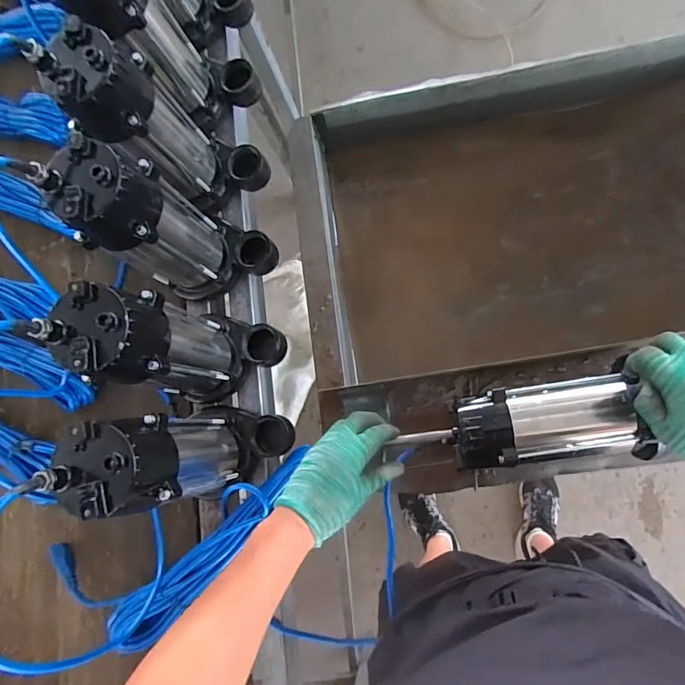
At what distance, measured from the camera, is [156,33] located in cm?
59.8

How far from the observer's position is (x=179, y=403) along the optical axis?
65.4 cm

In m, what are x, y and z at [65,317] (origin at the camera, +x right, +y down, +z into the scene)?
(-0.256, -0.020, 0.440)

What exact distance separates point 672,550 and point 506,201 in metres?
1.139

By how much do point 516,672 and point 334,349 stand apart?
43.9 cm

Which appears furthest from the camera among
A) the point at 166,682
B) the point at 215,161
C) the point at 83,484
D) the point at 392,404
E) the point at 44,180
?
the point at 215,161

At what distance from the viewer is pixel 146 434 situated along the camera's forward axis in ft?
1.440

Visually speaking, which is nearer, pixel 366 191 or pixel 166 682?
pixel 166 682

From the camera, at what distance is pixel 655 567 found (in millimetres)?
1136

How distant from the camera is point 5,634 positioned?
65.2 centimetres

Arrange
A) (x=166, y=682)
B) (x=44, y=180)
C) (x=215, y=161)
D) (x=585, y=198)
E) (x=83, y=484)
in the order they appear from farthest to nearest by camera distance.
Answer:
(x=585, y=198)
(x=215, y=161)
(x=44, y=180)
(x=83, y=484)
(x=166, y=682)

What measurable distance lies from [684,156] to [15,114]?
1.075m

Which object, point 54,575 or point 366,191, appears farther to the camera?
point 366,191

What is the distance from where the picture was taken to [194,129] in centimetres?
64.4

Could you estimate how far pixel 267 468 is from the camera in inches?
24.02

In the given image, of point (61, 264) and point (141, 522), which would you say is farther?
point (61, 264)

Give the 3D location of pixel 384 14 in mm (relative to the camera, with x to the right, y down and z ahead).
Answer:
(156, -1121, 1597)

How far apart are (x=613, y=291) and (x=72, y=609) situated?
3.101ft

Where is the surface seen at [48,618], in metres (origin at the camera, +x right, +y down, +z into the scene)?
(-0.418, 0.399, 0.640)

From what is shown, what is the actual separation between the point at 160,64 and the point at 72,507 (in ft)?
1.860

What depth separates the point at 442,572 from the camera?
539 millimetres

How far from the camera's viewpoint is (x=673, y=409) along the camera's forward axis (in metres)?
0.355

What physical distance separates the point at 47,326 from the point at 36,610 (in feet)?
1.616
